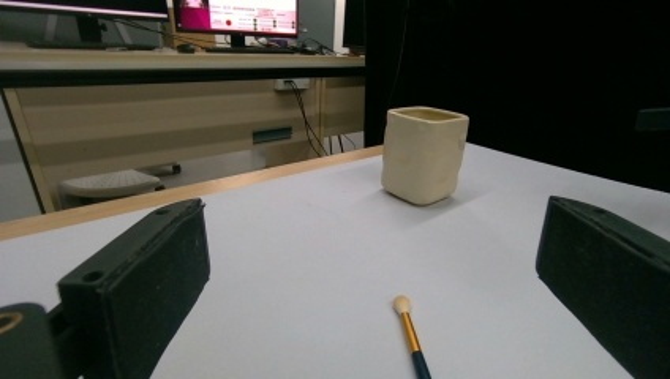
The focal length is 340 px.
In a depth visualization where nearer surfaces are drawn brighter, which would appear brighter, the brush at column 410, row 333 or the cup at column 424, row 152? the brush
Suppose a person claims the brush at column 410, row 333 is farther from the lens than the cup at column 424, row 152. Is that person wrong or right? wrong
